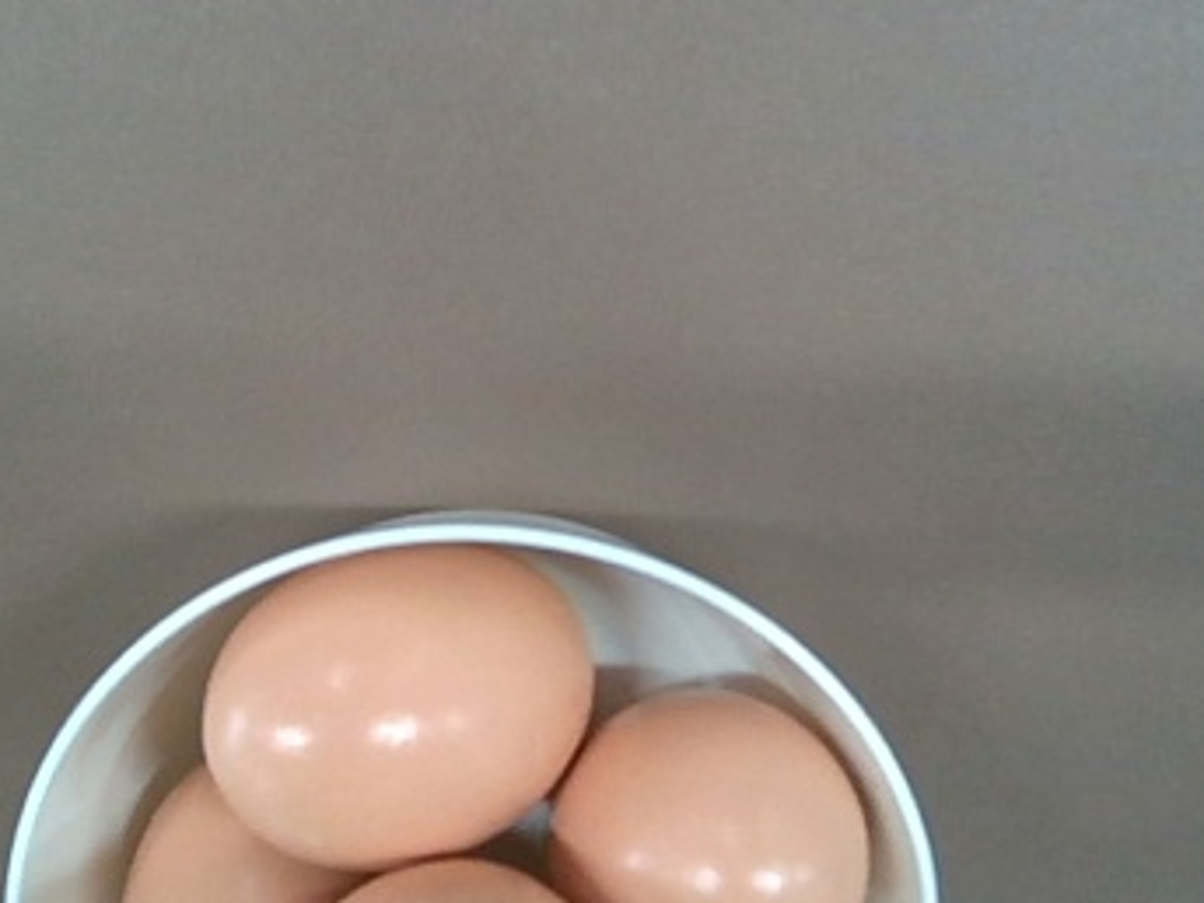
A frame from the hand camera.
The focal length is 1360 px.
grip width for the smooth tan egg at pixel 400,694: 49 millimetres
